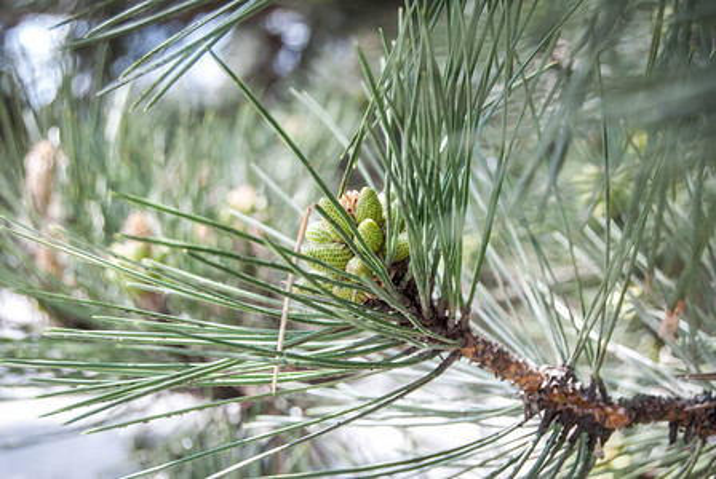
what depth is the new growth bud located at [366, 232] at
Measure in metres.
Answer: 0.283 m
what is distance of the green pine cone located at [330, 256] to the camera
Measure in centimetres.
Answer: 28.3 cm
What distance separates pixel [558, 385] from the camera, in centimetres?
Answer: 30.0 cm
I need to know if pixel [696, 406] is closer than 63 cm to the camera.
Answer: yes
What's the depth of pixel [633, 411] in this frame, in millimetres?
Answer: 297 mm
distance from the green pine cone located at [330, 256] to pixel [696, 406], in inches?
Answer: 4.6 in
